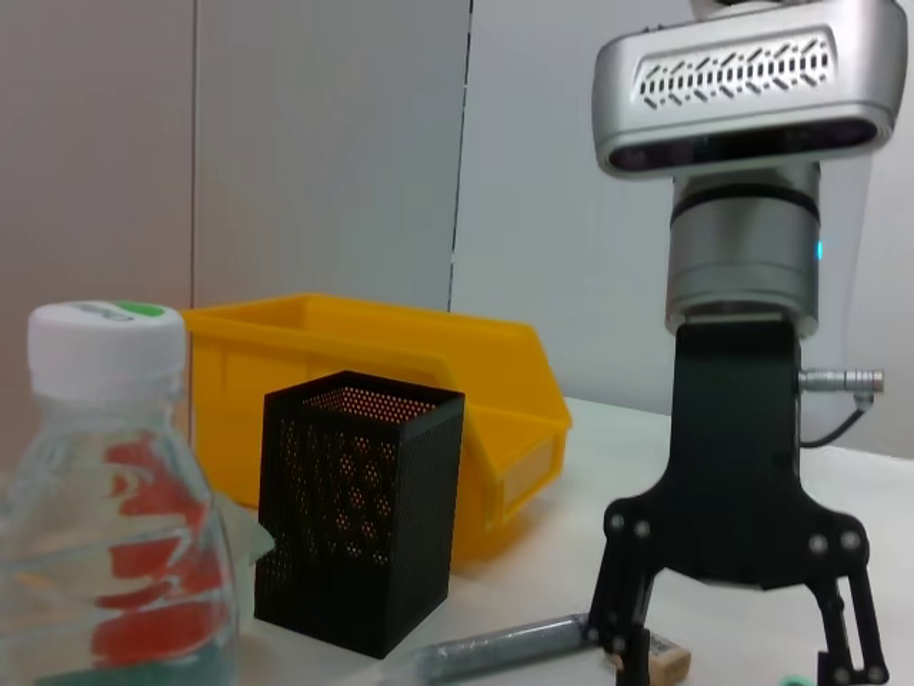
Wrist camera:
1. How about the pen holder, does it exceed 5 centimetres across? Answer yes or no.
yes
